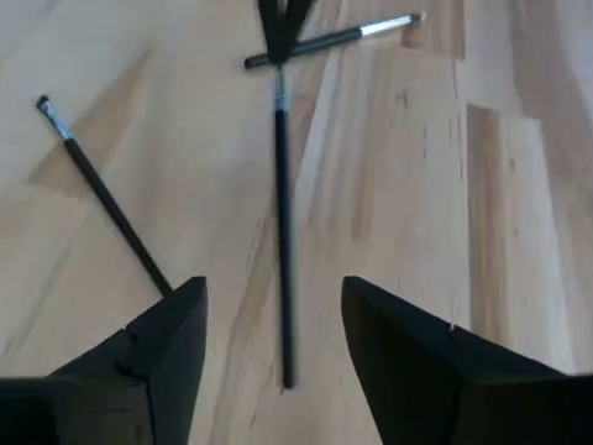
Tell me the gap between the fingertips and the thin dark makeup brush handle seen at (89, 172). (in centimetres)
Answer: The straight-line distance between the gripper tips and the thin dark makeup brush handle seen at (89, 172) is 12.5 centimeters.
